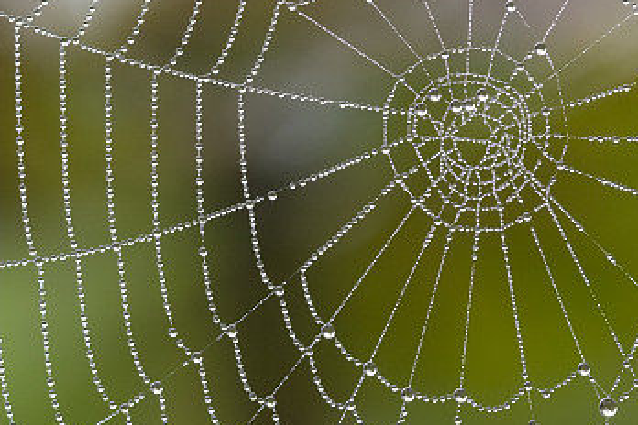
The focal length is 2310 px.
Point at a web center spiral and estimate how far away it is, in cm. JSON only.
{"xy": [475, 138], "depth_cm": 38.7}
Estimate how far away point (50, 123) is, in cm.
32.8
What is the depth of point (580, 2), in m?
0.343
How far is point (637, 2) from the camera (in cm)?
34.7
